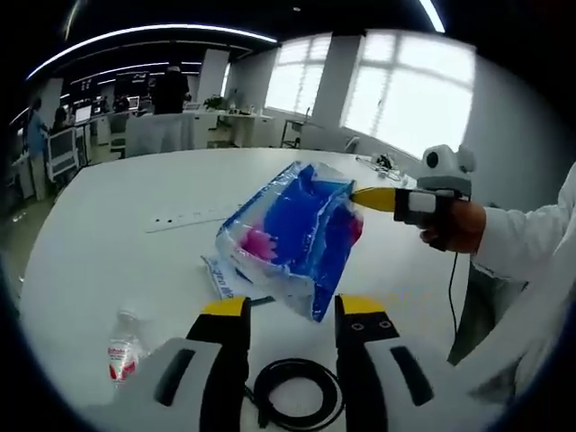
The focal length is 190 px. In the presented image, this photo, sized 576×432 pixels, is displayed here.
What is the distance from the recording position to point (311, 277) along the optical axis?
129mm

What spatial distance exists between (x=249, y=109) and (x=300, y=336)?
3.614m

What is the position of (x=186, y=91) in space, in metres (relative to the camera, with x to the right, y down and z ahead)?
(-1.430, -1.649, 1.854)

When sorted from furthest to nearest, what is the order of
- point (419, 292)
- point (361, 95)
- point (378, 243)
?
point (361, 95), point (378, 243), point (419, 292)

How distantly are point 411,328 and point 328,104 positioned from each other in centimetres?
305.8

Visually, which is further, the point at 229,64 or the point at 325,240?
the point at 229,64

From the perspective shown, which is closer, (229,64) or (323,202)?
(323,202)

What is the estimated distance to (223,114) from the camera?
8.920ft

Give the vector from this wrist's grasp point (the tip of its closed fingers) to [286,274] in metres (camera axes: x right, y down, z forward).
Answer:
(-0.002, -0.009, 0.003)

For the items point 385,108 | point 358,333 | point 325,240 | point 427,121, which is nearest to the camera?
point 358,333

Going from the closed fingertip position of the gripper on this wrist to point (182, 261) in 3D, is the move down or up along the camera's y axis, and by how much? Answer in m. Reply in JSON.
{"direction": "down", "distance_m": 0.036}

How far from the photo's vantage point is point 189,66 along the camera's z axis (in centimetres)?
352.3

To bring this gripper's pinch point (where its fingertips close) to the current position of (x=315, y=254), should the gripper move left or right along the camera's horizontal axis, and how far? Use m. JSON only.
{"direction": "right", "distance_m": 0.019}

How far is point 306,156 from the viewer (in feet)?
3.633

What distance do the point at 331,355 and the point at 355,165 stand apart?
47.75 inches

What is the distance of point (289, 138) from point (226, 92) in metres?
4.094

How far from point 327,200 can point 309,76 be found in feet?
12.023

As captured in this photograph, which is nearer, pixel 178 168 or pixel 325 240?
pixel 325 240

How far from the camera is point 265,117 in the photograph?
9.948ft

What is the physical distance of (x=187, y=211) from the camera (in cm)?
42.1

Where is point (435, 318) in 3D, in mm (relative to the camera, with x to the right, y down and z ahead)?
(311, 228, 281)

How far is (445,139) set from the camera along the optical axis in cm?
147.3

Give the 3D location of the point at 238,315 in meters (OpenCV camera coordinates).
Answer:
(-0.028, 0.052, 0.084)

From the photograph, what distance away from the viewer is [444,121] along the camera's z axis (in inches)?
56.14

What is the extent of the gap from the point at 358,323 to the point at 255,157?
897 mm

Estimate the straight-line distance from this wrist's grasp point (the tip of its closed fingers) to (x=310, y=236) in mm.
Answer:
44

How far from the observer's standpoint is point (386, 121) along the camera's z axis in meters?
2.028
